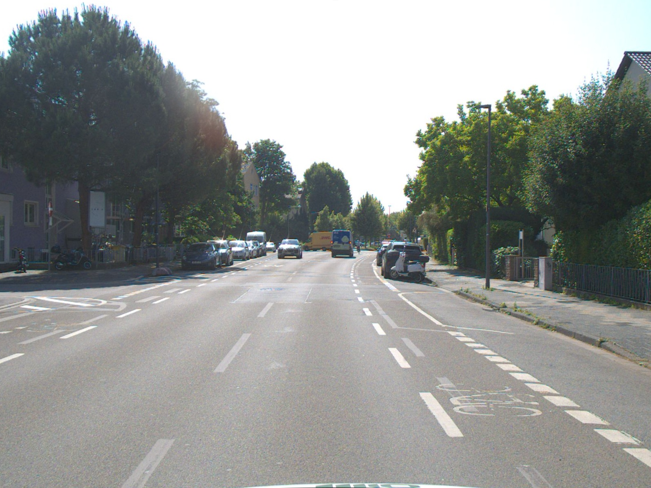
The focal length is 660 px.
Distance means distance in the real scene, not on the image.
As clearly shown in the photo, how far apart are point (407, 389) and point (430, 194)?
32458 millimetres

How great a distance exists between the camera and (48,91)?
29.3m

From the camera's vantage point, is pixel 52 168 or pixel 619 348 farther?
pixel 52 168

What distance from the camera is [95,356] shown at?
845 centimetres

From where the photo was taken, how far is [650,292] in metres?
15.1

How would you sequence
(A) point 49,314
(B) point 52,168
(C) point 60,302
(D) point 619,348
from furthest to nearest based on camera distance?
(B) point 52,168, (C) point 60,302, (A) point 49,314, (D) point 619,348

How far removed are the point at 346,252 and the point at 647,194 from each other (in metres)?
47.0

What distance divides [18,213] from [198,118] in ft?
37.7

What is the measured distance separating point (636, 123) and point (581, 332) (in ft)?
31.3

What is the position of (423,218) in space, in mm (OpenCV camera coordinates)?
(7134, -1780, 47713)

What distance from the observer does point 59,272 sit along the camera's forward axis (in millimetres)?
29525

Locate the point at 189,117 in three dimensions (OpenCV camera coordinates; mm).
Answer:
(-7326, -6510, 35569)

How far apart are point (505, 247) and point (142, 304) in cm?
1969

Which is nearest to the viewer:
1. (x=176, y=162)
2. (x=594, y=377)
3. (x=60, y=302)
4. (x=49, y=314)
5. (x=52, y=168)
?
(x=594, y=377)

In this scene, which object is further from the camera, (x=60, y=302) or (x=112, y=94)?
(x=112, y=94)

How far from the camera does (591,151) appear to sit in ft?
62.0

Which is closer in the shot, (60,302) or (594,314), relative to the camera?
(594,314)

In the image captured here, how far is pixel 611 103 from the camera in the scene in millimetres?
18932

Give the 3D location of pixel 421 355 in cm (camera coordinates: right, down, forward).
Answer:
(129, 143, 883)

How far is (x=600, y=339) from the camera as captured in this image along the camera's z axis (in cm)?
1068

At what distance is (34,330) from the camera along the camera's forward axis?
1086 centimetres

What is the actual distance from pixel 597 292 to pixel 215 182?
26.7 meters

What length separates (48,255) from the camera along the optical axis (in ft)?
132
